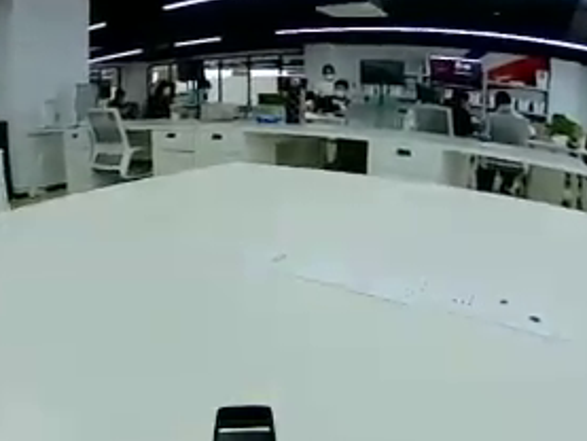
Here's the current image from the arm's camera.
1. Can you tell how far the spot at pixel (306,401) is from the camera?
8.4 in
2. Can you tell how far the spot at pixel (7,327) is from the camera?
10.3 in
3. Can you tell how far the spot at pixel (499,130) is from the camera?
148.4 in
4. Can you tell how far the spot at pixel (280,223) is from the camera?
21.2 in
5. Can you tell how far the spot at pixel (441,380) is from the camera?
9.1 in
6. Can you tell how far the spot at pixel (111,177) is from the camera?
132.8 in
